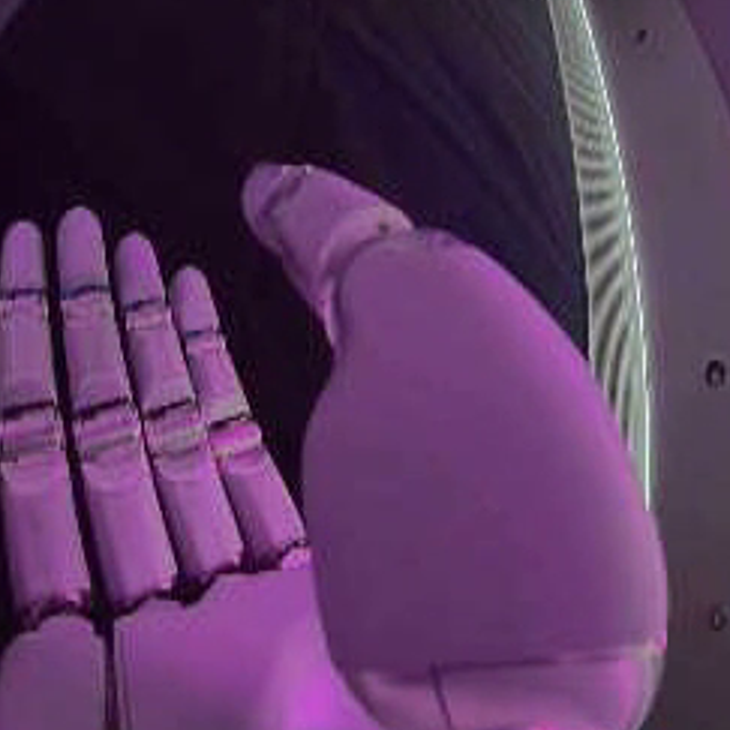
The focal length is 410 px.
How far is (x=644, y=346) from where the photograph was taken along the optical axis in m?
1.445

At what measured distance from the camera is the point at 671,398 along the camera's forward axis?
1.327 meters

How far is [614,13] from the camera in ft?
5.260

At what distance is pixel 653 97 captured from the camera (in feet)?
4.739

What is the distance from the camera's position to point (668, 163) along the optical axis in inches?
54.59

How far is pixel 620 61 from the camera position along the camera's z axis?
1.593 metres

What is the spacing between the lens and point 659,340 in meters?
1.395
